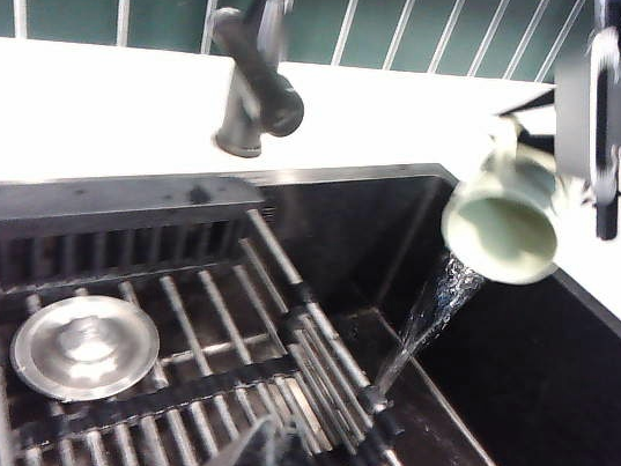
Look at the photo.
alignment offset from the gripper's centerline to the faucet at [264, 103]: Left by 5cm, then down by 3cm.
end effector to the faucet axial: 33cm.
